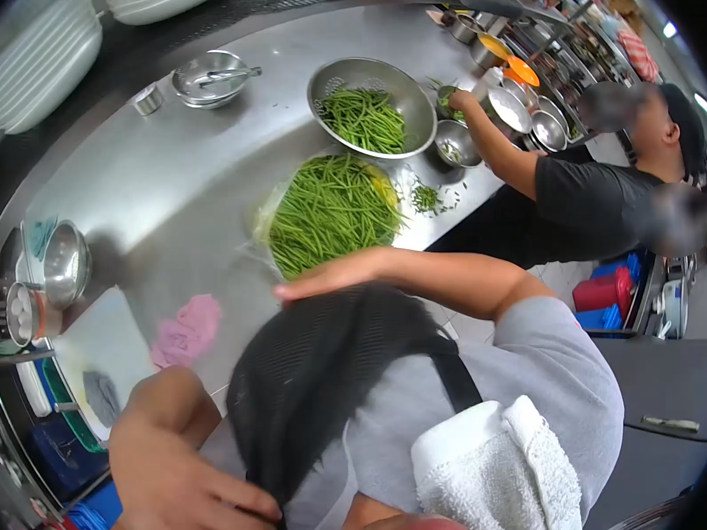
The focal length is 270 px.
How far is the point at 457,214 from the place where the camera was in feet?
2.445

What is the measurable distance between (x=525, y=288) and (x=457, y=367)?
0.189 m

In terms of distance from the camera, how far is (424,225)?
0.719 meters

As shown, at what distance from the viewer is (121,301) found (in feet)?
1.681

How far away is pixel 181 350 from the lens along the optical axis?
1.724 ft

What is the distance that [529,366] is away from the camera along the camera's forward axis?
0.168 meters

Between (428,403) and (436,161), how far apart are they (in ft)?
2.341

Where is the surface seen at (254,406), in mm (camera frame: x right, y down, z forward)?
(-76, 112, 184)

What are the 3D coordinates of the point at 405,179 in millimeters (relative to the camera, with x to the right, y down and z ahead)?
(137, -221, 673)

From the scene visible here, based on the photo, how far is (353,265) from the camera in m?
0.306

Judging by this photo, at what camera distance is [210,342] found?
55.8cm

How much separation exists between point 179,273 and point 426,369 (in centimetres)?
58.9

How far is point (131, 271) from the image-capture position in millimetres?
542

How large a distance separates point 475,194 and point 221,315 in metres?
0.784

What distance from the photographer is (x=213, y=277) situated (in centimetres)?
57.5

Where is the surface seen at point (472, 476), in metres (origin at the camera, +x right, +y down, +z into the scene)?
(0.069, 0.116, 0.106)

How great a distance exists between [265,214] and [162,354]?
0.423 m
